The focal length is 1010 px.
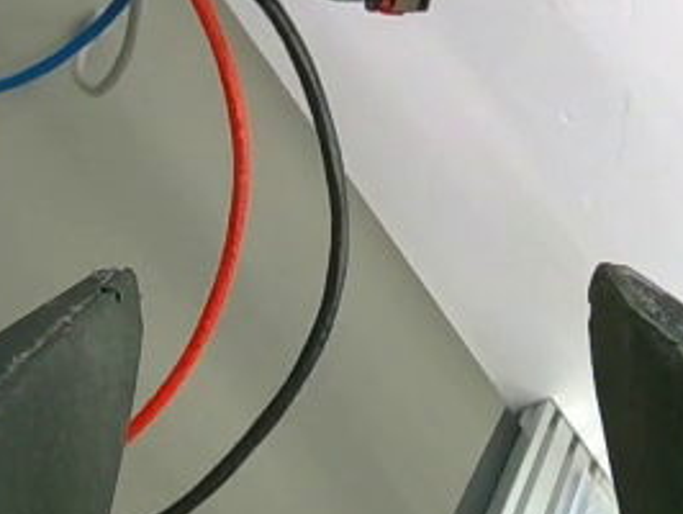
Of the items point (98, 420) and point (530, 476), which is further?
point (530, 476)

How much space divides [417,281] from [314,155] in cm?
14.3

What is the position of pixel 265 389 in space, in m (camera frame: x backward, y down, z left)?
(-0.671, 0.086, 0.050)

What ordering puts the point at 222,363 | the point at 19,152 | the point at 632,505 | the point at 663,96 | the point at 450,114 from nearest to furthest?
1. the point at 632,505
2. the point at 19,152
3. the point at 222,363
4. the point at 663,96
5. the point at 450,114

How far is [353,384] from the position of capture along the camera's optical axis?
2.441 ft

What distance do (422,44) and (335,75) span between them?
8.7cm

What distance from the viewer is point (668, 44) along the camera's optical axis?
75.0 cm

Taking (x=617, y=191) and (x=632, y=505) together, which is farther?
(x=617, y=191)

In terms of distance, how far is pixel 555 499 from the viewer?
876mm

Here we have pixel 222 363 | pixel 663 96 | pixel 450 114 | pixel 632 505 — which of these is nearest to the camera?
pixel 632 505

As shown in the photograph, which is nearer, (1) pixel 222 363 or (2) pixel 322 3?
(1) pixel 222 363

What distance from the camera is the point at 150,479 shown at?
57.4cm

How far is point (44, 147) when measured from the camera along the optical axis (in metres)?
0.610

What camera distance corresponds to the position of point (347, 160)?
0.902 m

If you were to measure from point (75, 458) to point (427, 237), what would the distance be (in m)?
0.793

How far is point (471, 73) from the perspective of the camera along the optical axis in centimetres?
82.1

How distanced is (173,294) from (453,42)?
1.087 ft

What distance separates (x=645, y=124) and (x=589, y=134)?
0.046 m

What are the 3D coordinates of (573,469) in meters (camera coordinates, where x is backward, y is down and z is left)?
(-0.920, 0.189, -0.209)

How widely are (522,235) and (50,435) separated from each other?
782 mm

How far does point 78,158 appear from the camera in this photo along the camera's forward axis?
2.054 ft

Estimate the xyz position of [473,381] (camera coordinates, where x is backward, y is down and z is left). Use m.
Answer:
(-0.868, 0.105, -0.113)

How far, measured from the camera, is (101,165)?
64.0cm
